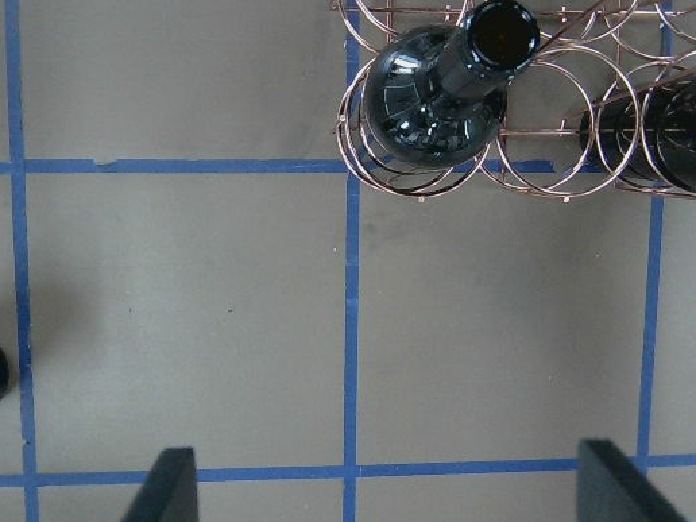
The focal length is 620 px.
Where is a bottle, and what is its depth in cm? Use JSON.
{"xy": [436, 84], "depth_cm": 26.8}
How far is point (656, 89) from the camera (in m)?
0.36
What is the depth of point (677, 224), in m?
0.48
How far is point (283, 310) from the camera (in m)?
0.47
